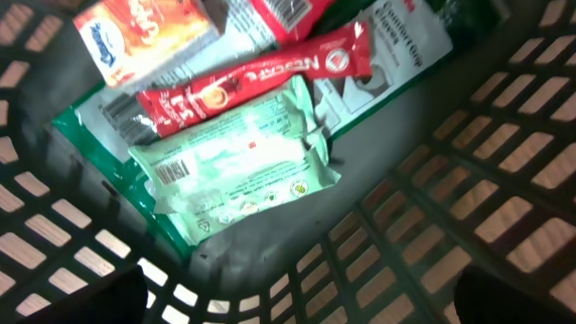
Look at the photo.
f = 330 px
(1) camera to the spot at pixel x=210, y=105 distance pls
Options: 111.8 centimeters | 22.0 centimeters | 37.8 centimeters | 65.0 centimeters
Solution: 22.0 centimeters
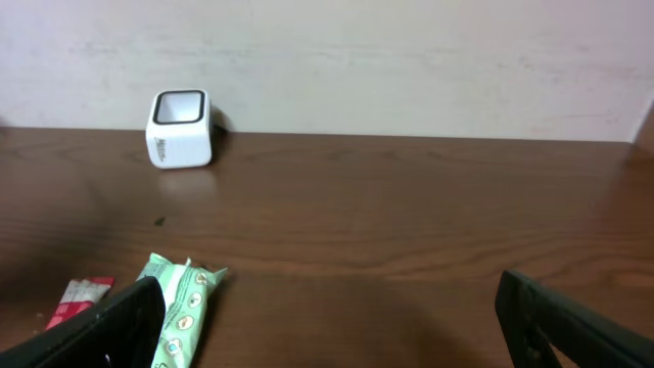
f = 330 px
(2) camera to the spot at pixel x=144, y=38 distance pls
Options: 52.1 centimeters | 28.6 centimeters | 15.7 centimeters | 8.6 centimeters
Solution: 52.1 centimeters
